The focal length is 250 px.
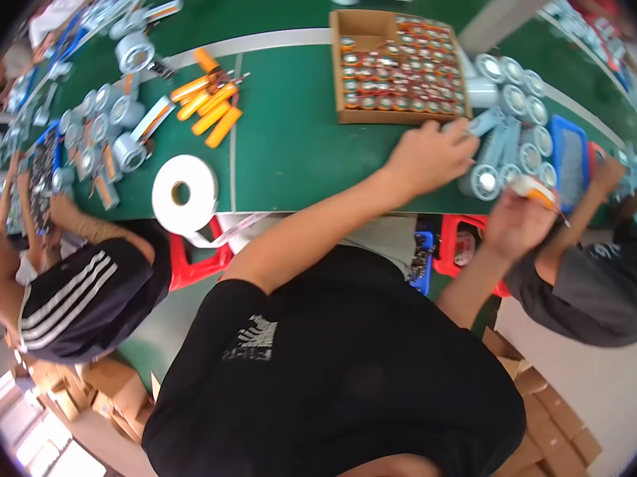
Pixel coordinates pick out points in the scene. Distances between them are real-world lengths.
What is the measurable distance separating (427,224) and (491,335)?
86.9 centimetres

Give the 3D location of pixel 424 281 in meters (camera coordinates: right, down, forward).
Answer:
(0.525, 0.213, 1.126)

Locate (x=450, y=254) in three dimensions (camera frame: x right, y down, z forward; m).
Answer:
(0.574, 0.070, 0.955)

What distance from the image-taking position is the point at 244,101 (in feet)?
1.150

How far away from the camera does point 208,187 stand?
0.368 meters

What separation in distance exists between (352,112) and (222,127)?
8.17 inches

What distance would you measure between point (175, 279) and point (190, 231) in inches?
19.21

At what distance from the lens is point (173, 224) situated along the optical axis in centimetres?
38.7

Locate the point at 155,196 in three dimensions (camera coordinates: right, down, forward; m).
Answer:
(-0.298, -0.077, 0.373)

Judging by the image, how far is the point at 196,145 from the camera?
36.4cm

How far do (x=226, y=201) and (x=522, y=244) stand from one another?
446 mm

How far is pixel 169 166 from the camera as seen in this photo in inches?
14.16

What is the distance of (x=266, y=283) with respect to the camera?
0.300m

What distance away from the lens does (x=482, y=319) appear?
126.9cm

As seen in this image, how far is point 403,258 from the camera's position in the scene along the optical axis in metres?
0.526

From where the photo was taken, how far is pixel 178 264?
0.780 meters

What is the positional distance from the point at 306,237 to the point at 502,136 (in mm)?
379
